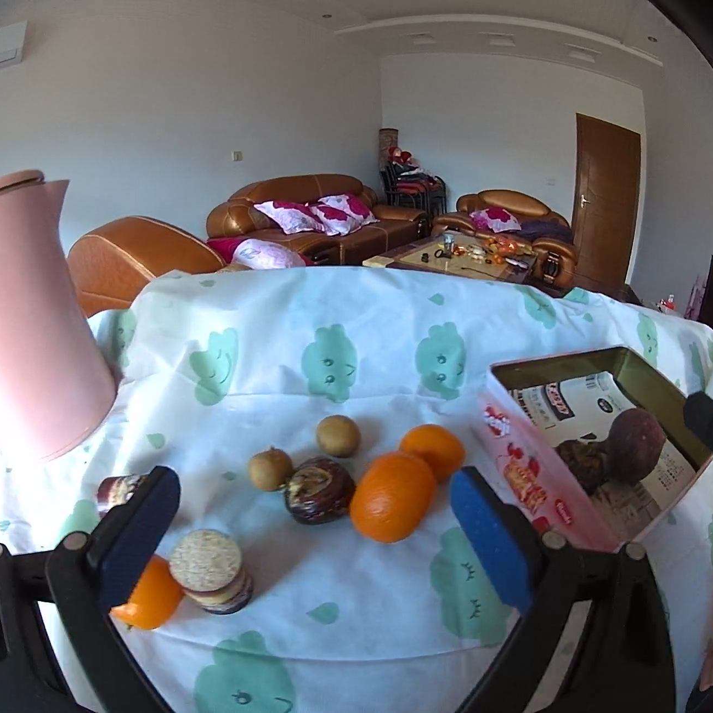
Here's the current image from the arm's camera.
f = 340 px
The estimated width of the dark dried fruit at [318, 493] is 0.036 m.
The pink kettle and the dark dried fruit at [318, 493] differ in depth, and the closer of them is the dark dried fruit.
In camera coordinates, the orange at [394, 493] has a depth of 0.139 m.
